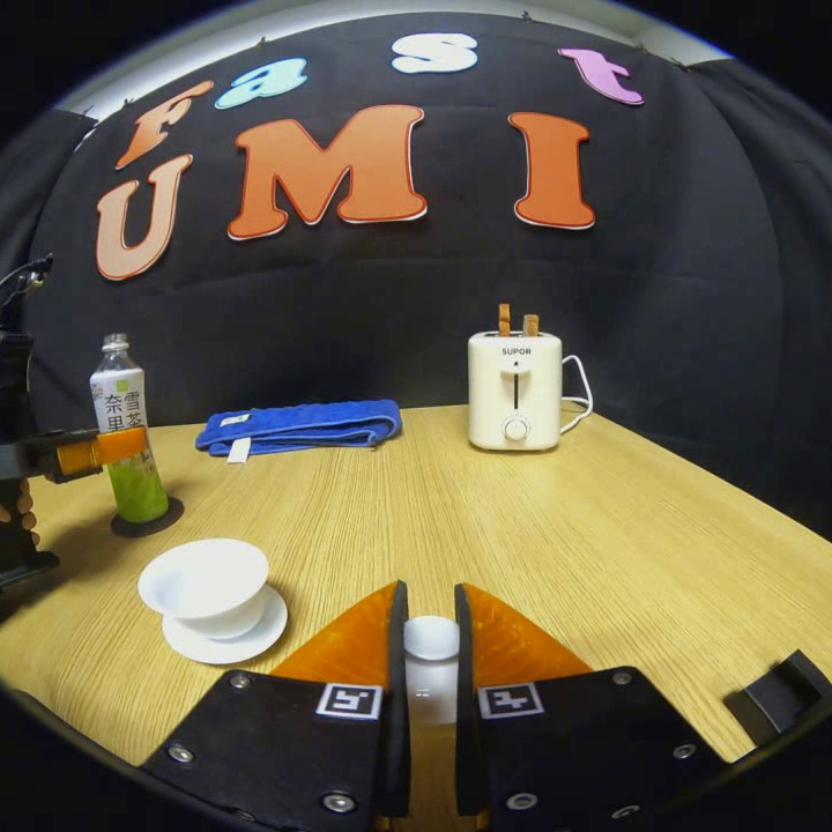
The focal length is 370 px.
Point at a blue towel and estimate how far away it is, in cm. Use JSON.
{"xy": [348, 423], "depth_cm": 56.2}
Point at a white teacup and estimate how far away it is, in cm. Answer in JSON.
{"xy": [199, 585], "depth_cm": 16.0}
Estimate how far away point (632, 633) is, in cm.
16.0
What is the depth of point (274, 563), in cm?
25.9
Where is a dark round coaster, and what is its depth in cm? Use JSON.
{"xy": [132, 529], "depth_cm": 28.5}
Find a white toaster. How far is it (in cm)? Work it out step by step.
Location: (512, 362)
Edges: (469, 390), (561, 390)
Span in pixels = 561 − 469 = 92 px
Physical span ≈ 12.0 cm
Distance from the camera = focal length × physical span ÷ span in pixels = 370 × 12.0 ÷ 92 = 48.3 cm
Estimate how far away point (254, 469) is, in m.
0.469
